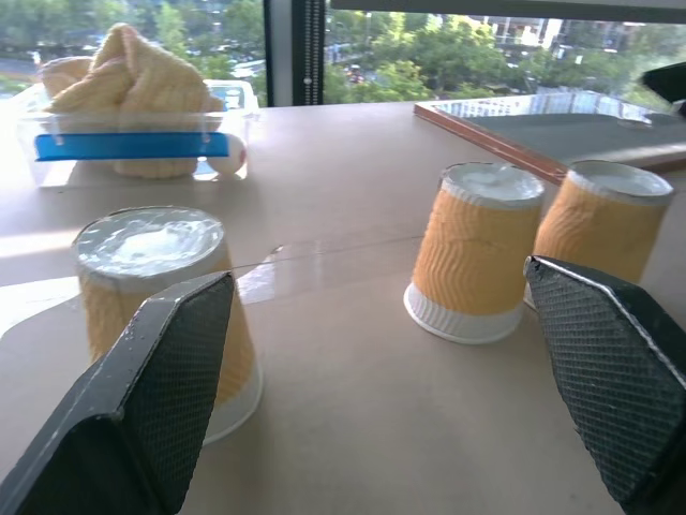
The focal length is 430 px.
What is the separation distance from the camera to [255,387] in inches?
8.00

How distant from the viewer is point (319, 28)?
91.3cm

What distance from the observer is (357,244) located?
33.1cm

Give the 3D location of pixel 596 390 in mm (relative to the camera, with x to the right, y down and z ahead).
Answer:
(45, 23, 74)

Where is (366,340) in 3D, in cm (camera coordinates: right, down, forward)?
(1.3, 4.7, 24.1)

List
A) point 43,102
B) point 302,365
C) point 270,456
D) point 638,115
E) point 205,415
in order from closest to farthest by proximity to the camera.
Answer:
point 205,415
point 270,456
point 302,365
point 43,102
point 638,115

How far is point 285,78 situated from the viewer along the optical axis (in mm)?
1025

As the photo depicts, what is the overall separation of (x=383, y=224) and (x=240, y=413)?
0.691 feet

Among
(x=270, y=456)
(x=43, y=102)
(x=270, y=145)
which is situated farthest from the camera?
(x=270, y=145)

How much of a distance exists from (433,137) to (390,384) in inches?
16.78

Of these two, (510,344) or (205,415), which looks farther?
(510,344)

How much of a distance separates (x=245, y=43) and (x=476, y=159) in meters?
0.749

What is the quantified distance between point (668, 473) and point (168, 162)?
1.373 feet

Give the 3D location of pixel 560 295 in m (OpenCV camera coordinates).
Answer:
(0.044, 0.008, 0.086)

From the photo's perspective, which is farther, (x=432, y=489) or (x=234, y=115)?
(x=234, y=115)

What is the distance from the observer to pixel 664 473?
6.1 cm

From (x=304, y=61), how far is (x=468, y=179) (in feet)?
2.717

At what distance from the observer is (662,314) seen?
2.63 inches

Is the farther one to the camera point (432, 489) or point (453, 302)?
point (453, 302)

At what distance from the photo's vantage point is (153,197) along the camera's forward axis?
0.387 m

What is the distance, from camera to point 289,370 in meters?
0.220

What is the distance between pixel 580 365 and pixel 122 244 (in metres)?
0.153

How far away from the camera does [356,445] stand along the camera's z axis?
18.5 cm
